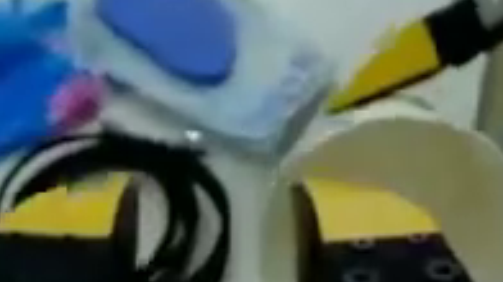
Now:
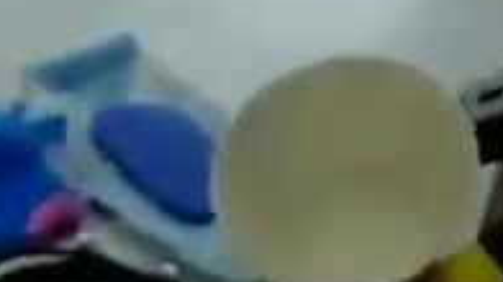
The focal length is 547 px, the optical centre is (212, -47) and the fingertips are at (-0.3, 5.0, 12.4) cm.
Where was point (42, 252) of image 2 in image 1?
[69, 140]
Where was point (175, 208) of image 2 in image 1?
[188, 73]
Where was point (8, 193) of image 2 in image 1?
[23, 86]
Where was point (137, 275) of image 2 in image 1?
[164, 148]
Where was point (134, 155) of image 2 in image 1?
[139, 25]
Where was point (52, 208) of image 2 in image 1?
[69, 93]
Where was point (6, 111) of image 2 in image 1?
[6, 7]
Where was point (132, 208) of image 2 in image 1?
[146, 79]
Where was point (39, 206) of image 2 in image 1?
[56, 93]
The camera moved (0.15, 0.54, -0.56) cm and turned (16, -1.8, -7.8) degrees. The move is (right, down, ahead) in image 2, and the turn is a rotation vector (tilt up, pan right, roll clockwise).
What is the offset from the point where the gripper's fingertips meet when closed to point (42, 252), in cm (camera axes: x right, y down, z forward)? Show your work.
Same point in image 1: (69, 140)
Lens distortion: too large to triangulate
Depth by eye ≈ 23.5 cm
Right of the camera ≈ -8.5 cm
Down from the camera ≈ 15.0 cm
From the fingertips = (right, down, depth) - fingertips = (-8.5, 15.0, 23.5) - (-0.3, 5.0, 12.4) = (-8.2, 10.0, 11.1) cm
Between the fingers? no
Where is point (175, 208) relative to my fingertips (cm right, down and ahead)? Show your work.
Same point in image 1: (188, 73)
Lens distortion: too large to triangulate
Depth by eye ≈ 30.2 cm
Right of the camera ≈ -2.2 cm
Down from the camera ≈ 15.4 cm
From the fingertips = (right, down, depth) - fingertips = (-2.2, 15.4, 30.2) - (-0.3, 5.0, 12.4) = (-1.9, 10.4, 17.8) cm
Between the fingers? no
